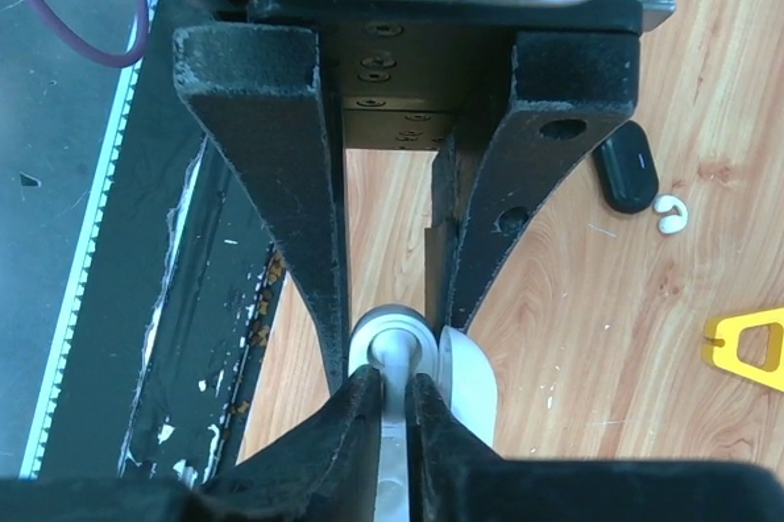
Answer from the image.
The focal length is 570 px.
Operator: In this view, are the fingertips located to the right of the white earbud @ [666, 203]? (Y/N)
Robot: N
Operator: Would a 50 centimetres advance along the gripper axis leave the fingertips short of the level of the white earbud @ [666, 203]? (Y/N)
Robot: N
